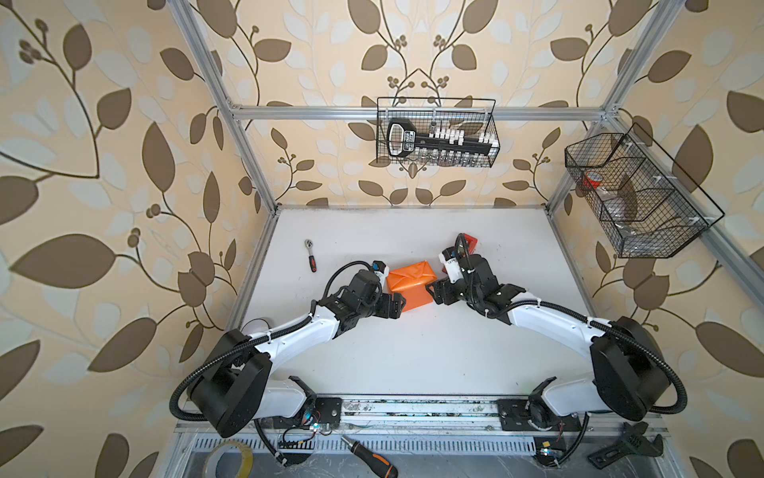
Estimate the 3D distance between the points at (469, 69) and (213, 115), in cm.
77.9
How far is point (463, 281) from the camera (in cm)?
70.4
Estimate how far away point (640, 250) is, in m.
0.673
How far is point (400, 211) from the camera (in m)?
1.226
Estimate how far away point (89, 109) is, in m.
0.526
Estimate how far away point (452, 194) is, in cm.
121.6
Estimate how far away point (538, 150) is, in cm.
105.3
